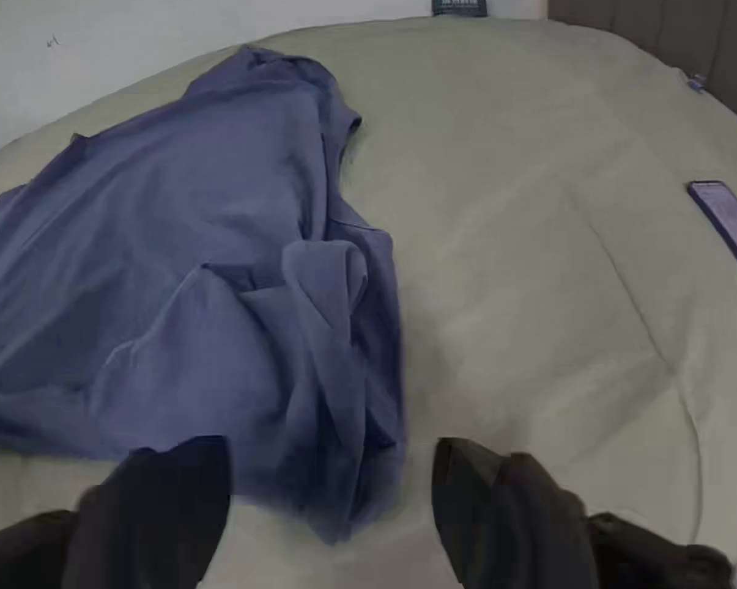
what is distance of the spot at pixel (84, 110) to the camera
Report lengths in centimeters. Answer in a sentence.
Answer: The spot at pixel (84, 110) is at a depth of 69.0 cm.
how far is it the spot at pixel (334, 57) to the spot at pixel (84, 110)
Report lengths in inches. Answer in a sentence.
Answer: The direct distance between the spot at pixel (334, 57) and the spot at pixel (84, 110) works out to 31.9 in.
